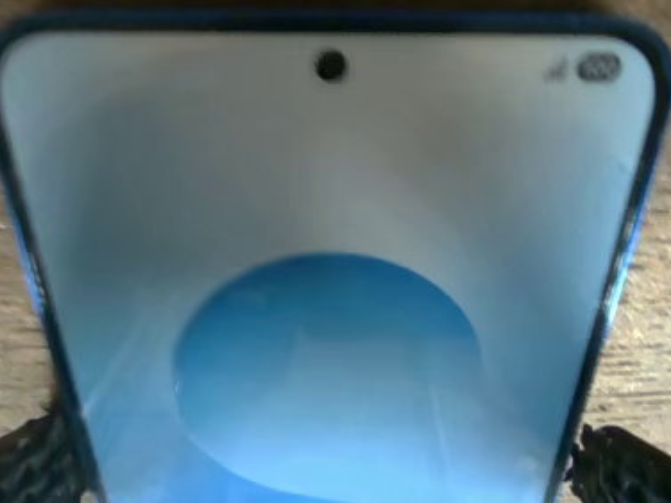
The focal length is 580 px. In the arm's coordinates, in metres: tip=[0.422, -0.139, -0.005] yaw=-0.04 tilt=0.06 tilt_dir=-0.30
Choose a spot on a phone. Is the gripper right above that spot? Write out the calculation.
Phone: pixel (328, 190)
Spot straight below the gripper: (337, 452)
Offset right in the image ≈ -0.002 m
Offset up in the image ≈ 0.049 m
Image right, in the arm's axes = (cos(yaw), sin(yaw)) = (cos(-0.04), sin(-0.04)) = (0.999, -0.040)
Image up, in the arm's axes = (-sin(yaw), cos(yaw)) = (0.040, 0.999)
Move = offset right × image right + offset up × image up = -0.002 × (0.999, -0.040) + 0.049 × (0.040, 0.999) = (0.000, 0.049) m
Target = tip + move = (0.422, -0.139) + (0.000, 0.049) = (0.422, -0.090) m
Distance to move = √(0.000² + 0.049²) = 0.049 m
Lined up (within 0.02 m)? 0.049 ≥ 0.02, so no
